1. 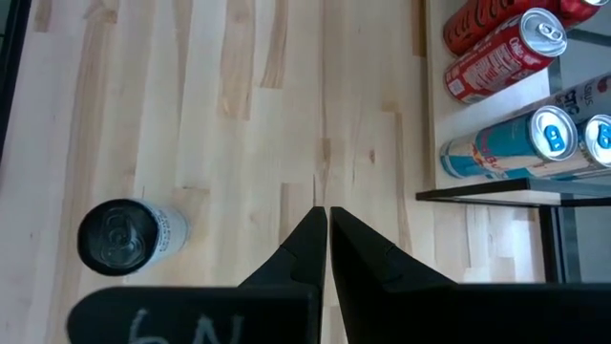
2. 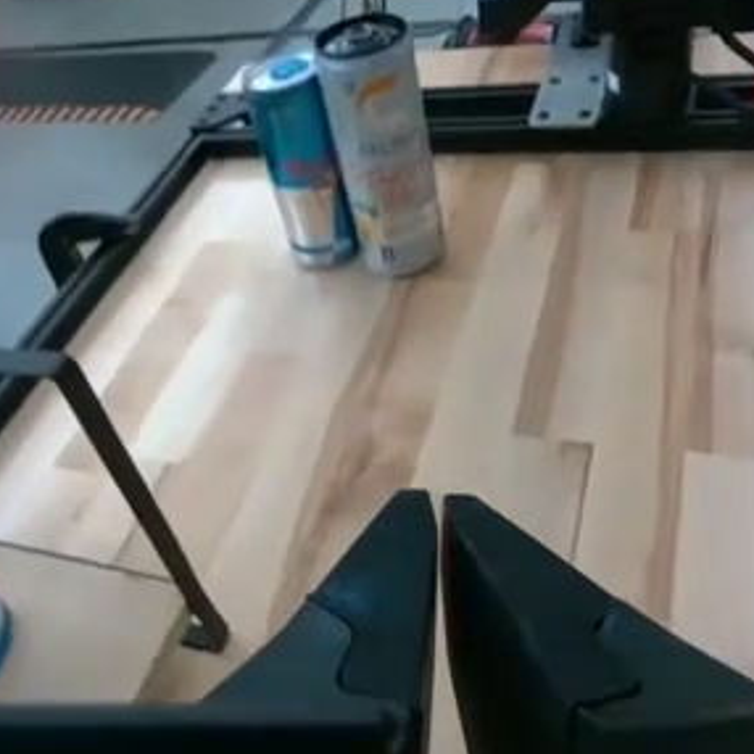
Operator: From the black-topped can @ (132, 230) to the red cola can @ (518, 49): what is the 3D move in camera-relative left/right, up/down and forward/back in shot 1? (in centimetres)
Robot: Right by 35 centimeters, up by 17 centimeters, forward by 9 centimeters
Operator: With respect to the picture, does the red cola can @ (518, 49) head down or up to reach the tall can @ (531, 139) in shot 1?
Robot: Down
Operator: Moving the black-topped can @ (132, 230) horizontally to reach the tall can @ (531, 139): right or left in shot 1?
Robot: Right
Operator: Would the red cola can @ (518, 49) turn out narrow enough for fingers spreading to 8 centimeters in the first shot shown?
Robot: Yes
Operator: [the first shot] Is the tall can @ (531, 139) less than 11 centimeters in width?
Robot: Yes
